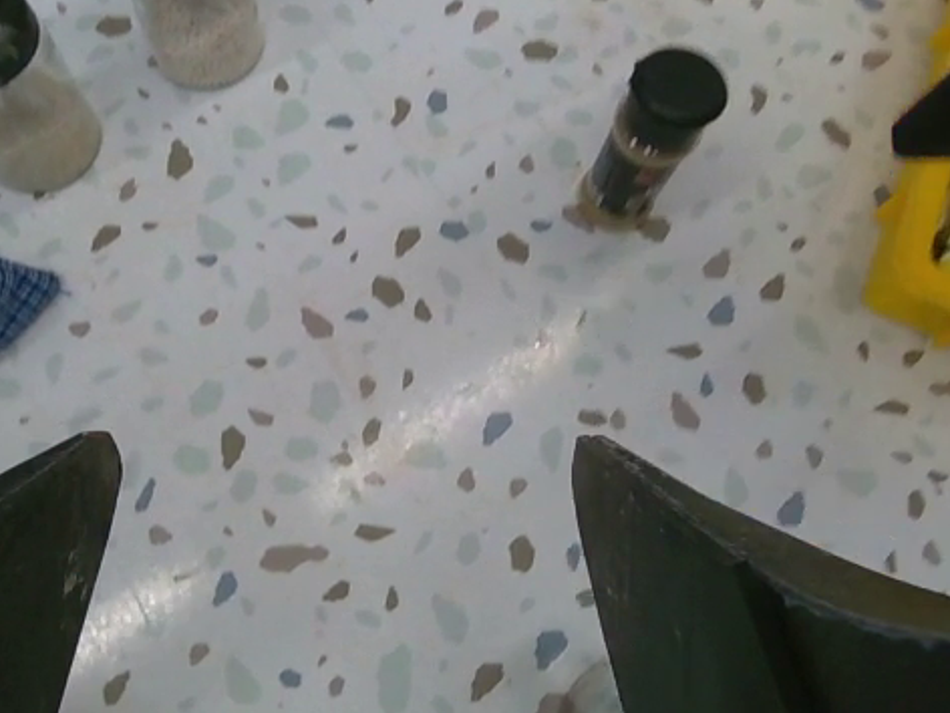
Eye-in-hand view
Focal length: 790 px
(1) Quick check: width of the shaker at (651, 133)? Give it in centimetres. Roughly is fine. Write numbers in words.
Solution: four centimetres
(2) Say the depth of the shaker at (651, 133). Give it in centimetres. Roughly is fine. Write numbers in words.
Solution: thirty-four centimetres
